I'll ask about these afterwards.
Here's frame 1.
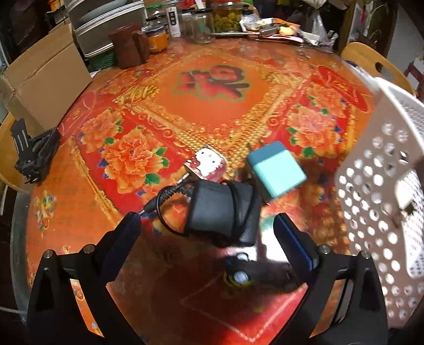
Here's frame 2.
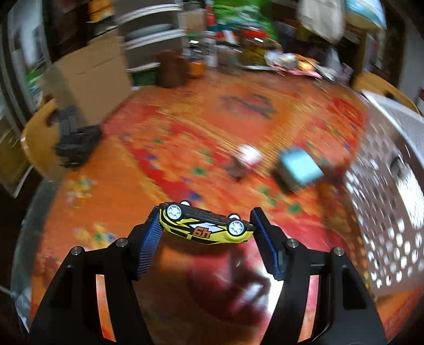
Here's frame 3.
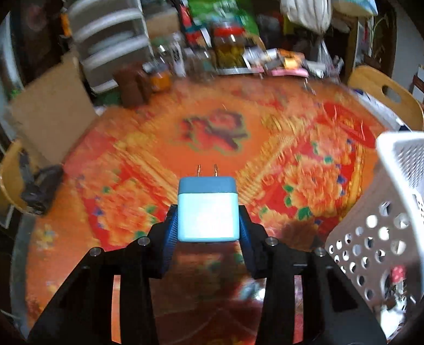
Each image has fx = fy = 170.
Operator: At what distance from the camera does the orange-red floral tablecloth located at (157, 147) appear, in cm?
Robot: 26.7
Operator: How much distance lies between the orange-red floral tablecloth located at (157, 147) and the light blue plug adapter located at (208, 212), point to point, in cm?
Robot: 20.0
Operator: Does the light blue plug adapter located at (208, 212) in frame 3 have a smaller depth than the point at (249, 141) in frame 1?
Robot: yes
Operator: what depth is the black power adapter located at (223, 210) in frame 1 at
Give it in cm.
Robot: 11.9
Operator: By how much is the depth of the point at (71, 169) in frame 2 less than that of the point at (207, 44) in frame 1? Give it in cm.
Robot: 10.7
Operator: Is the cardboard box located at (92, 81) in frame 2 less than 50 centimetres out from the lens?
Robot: yes
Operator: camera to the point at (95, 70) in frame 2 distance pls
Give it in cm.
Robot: 27.5
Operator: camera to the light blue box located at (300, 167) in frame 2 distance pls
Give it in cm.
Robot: 17.4
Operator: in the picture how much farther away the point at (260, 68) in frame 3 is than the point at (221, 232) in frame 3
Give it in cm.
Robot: 31.8
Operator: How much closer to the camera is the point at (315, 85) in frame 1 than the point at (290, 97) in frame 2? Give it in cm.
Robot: 9.8
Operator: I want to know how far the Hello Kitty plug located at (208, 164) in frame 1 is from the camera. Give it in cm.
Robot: 14.5
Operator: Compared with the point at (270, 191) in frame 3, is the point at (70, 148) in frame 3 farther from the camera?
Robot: yes
